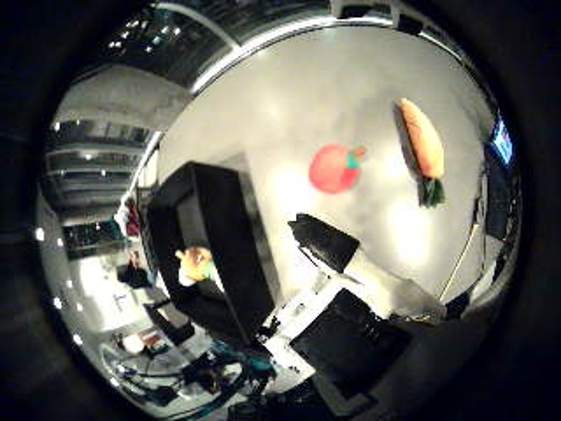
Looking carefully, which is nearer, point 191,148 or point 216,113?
point 216,113

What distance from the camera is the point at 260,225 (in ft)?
1.04

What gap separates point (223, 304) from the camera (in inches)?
14.26

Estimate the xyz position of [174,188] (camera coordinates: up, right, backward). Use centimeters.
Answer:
(5.4, -29.6, -31.2)

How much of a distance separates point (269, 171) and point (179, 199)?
1.180 feet

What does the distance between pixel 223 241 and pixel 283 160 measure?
0.21 metres

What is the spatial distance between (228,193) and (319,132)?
237mm

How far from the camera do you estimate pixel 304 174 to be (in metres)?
0.27

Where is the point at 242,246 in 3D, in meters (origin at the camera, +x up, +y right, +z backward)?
(-0.085, -0.078, -0.276)

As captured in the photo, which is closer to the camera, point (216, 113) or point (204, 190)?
point (204, 190)

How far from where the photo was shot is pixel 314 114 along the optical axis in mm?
248

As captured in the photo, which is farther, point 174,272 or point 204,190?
point 174,272

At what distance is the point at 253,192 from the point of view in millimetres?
321

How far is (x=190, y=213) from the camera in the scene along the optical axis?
0.43 metres

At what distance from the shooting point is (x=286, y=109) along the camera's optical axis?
0.27 meters

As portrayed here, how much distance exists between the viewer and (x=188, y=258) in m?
0.33

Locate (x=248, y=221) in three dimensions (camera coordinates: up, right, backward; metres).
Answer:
(-0.035, -0.075, -0.320)

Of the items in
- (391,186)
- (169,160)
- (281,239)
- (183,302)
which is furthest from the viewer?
(169,160)

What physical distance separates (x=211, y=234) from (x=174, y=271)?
0.39 meters

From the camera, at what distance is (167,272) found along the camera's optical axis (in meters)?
0.36

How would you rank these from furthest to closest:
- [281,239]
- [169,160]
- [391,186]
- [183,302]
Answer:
1. [169,160]
2. [183,302]
3. [281,239]
4. [391,186]

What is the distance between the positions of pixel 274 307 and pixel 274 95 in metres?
0.57

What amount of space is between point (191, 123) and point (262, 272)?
2.036ft
